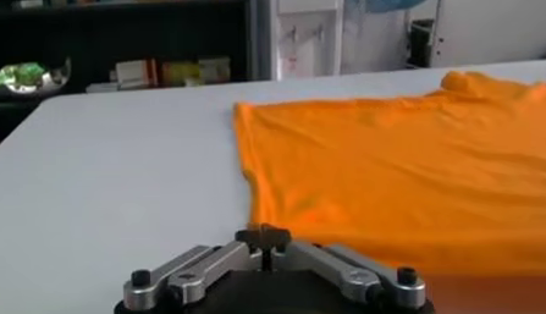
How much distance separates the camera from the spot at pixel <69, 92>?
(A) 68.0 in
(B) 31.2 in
A
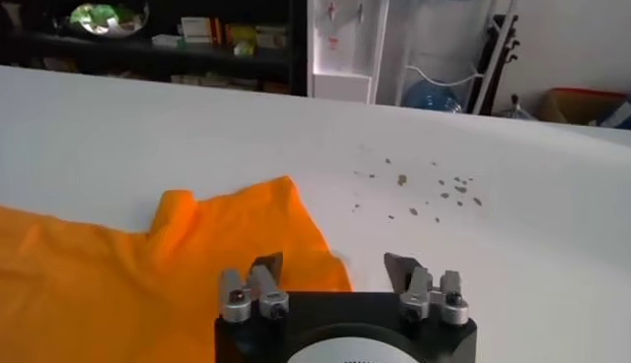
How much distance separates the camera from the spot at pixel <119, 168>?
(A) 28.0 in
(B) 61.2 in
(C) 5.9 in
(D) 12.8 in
D
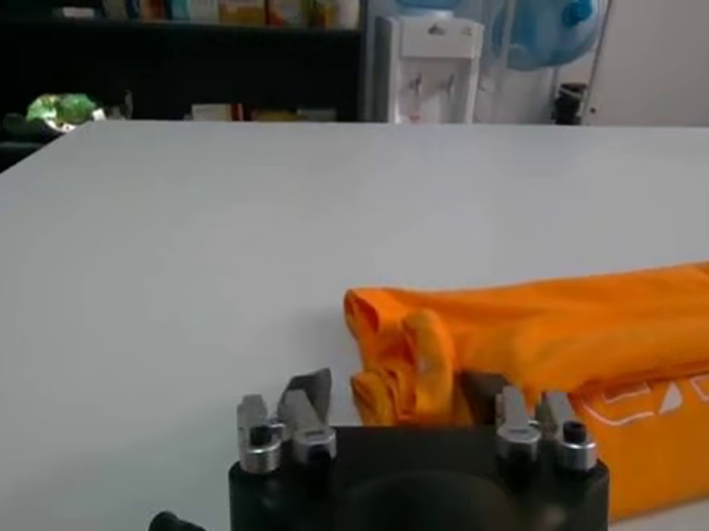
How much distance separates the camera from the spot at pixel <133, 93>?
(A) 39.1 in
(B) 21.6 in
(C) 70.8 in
C
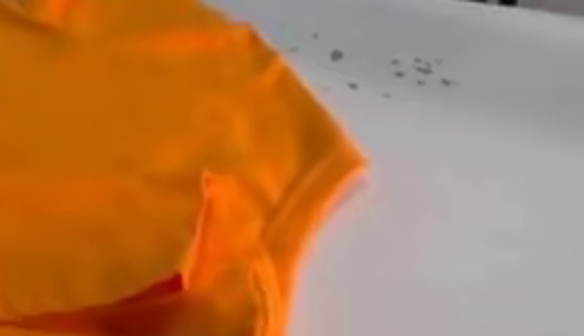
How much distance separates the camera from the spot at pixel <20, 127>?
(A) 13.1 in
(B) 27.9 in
A
